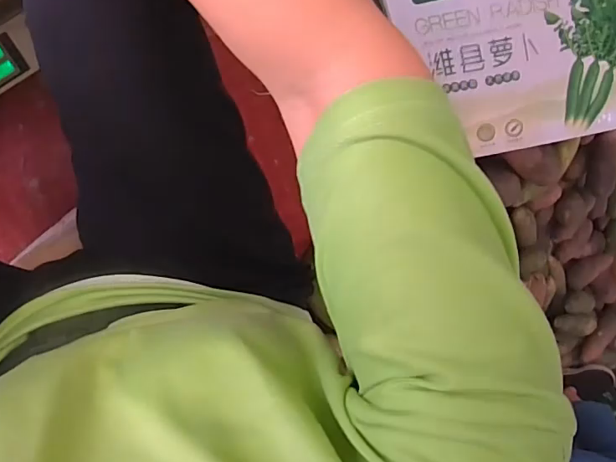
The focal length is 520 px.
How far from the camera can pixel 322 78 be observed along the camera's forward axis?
0.699ft

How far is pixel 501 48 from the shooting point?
60.1 centimetres

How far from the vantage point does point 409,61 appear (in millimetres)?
215

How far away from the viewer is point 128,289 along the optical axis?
0.351m

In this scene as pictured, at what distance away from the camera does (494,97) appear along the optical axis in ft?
2.095

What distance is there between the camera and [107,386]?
26.2 centimetres

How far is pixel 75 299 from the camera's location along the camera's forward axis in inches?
13.48

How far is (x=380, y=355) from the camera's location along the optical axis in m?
0.194
